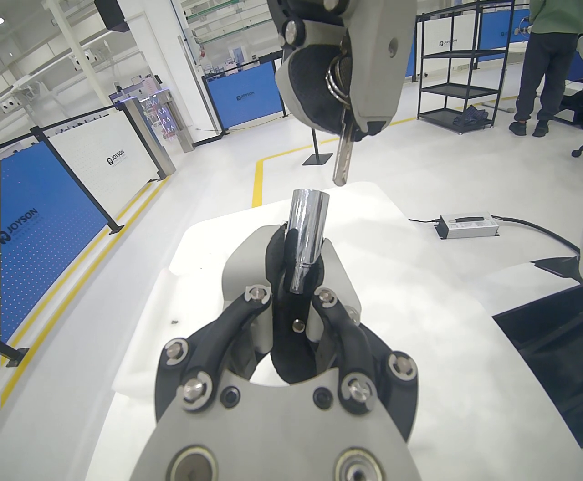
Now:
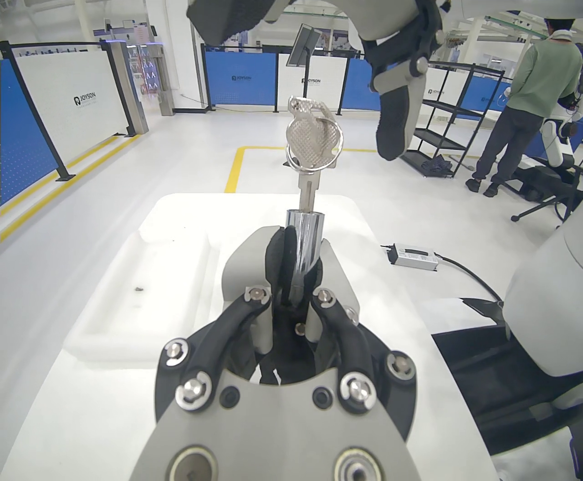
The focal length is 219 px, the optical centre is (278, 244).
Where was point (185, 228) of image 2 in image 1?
[210, 253]
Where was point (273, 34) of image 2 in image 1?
[266, 44]
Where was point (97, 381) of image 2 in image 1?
[148, 415]
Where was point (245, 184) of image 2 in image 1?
[269, 194]
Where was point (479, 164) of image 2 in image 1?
[519, 104]
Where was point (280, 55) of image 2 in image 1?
[276, 61]
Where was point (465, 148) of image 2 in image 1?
[498, 91]
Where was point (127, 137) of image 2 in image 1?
[159, 181]
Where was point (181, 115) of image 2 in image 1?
[200, 147]
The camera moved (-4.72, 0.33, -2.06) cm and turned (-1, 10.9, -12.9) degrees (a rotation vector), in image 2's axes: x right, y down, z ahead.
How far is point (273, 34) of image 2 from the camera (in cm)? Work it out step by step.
Match in image 1: (266, 44)
Lens distortion: too large to triangulate
Depth ≈ 413.0 cm
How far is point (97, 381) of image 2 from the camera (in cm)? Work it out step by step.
Match in image 1: (148, 415)
Lens distortion: too large to triangulate
Depth ≈ 28.6 cm
